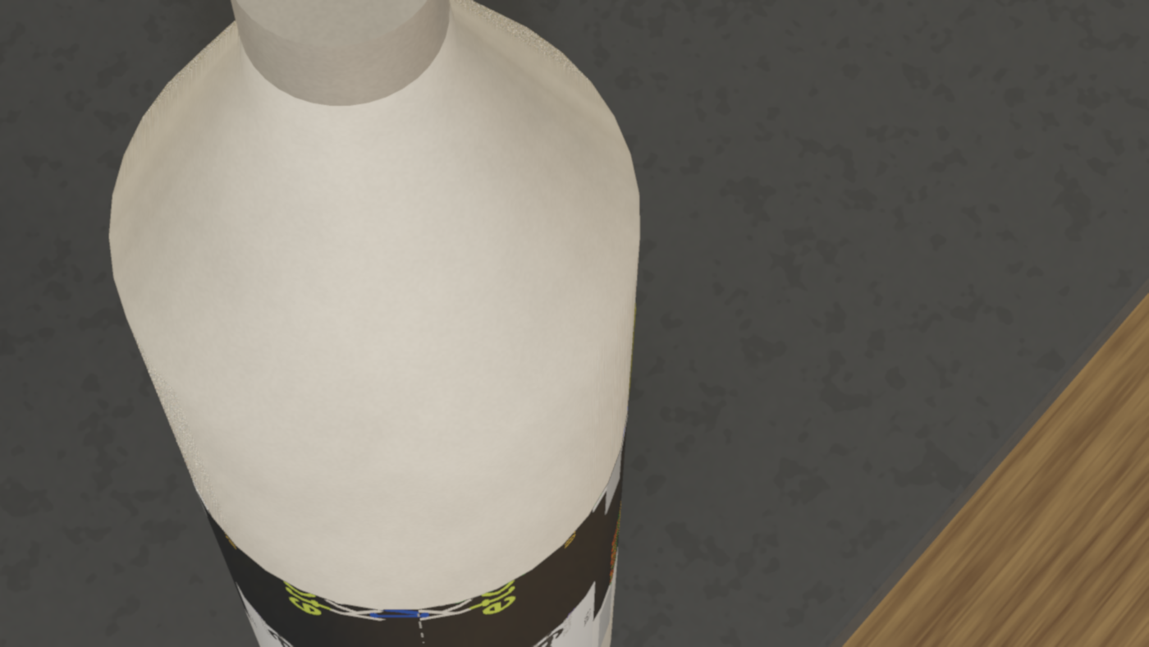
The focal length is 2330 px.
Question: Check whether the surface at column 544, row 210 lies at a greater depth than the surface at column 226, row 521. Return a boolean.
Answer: False

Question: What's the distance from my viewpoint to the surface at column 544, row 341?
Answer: Approx. 367mm.

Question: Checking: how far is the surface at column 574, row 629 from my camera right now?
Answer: Approx. 505mm.

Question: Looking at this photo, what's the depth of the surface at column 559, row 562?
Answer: Approx. 452mm.

